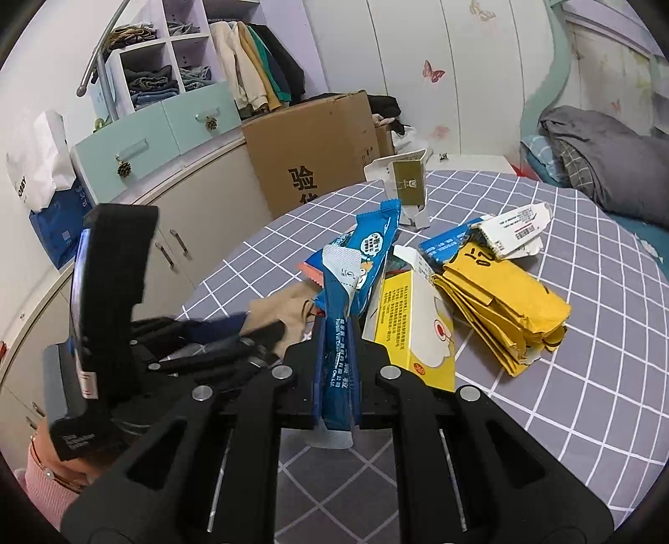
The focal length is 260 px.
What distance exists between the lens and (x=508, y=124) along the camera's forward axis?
1.055 m

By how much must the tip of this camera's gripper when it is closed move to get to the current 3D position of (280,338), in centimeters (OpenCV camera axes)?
(-4.3, 2.4, 5.3)

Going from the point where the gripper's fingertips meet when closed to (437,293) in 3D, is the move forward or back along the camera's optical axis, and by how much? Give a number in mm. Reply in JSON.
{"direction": "forward", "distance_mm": 32}

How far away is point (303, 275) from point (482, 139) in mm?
1451

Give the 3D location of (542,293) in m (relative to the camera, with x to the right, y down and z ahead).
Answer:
(0.120, 0.021, 0.113)

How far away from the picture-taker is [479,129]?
1160mm

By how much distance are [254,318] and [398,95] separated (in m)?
1.455

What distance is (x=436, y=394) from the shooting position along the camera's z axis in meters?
0.071

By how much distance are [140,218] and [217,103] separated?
111.3cm

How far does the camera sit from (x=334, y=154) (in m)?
0.861

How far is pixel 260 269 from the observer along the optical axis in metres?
0.280

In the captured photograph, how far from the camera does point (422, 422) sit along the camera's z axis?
5.5 centimetres

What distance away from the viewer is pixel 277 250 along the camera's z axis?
30.1 cm

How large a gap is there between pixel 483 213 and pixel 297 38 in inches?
59.56

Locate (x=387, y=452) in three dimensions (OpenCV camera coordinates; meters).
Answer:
(0.029, 0.108, 0.111)

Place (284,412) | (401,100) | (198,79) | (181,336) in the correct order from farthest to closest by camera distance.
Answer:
(401,100) → (198,79) → (181,336) → (284,412)

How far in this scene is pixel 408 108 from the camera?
1.246 meters

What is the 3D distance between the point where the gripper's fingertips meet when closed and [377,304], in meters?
0.031

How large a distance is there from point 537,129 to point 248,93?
1.493 meters

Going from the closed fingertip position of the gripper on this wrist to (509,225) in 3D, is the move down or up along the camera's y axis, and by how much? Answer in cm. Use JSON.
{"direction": "up", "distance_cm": 6.0}

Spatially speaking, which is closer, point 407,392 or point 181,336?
point 407,392

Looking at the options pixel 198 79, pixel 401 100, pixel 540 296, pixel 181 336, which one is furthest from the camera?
pixel 401 100

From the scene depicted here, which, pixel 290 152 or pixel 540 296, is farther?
pixel 290 152

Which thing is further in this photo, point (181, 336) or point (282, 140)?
point (282, 140)

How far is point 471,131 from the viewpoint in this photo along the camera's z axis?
1188 mm

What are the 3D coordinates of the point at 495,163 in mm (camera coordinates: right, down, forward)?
(846, -500, 1117)

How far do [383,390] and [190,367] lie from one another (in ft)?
0.318
